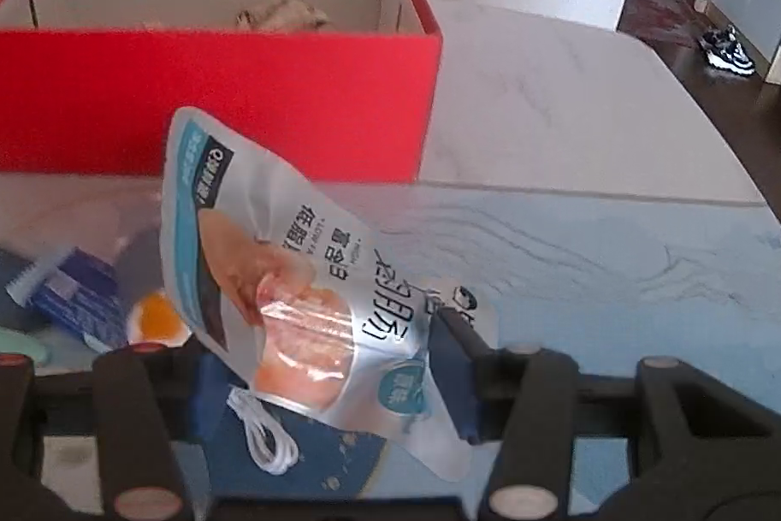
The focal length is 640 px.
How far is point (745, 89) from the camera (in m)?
2.12
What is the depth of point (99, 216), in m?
0.36
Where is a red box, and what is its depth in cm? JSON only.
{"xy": [84, 52], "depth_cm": 32.1}
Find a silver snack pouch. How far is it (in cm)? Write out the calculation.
Position in the image: (283, 284)
Opposite edges: (249, 384), (371, 229)
Size in the image = √((371 - 249)² + (384 - 229)²) = 197 px
Actual size ≈ 4.1 cm
Depth = focal length × actual size / size in the image = 640 × 4.1 / 197 = 13.3 cm
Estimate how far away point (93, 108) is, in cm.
34.6
